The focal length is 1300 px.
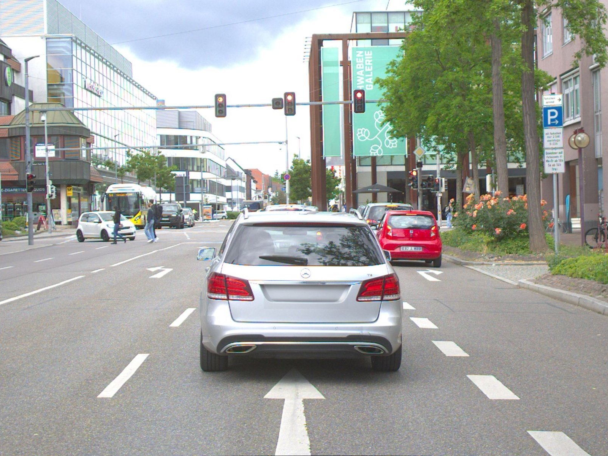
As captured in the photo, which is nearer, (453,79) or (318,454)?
(318,454)

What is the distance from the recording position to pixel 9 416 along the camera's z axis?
373 inches

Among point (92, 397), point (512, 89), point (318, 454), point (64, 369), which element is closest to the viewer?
point (318, 454)

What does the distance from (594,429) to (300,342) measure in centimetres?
271

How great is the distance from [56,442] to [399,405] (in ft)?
9.51

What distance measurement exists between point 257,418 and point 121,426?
1.00 m

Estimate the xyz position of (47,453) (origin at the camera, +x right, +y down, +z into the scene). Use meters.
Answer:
(-1.59, 1.39, 8.09)

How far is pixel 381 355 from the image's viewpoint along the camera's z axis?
1099cm

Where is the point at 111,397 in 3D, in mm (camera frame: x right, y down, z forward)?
(-1544, 1350, 10452)

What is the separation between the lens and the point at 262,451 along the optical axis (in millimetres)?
8146

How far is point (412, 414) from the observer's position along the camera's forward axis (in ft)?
32.8

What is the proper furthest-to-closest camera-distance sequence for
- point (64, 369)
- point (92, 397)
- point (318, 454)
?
point (64, 369), point (92, 397), point (318, 454)

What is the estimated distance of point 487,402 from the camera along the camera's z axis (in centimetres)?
1041

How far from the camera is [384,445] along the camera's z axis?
28.0 ft

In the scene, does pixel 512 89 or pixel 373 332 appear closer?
pixel 373 332

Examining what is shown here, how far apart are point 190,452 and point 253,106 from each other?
49.9 metres

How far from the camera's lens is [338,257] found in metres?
10.9

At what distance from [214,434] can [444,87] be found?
37.6 meters

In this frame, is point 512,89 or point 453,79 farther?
point 453,79

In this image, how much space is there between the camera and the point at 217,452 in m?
8.22

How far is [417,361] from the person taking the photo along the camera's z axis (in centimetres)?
1295

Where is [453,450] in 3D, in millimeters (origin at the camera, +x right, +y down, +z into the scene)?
(962, 1424, 8367)

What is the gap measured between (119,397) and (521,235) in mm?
28115
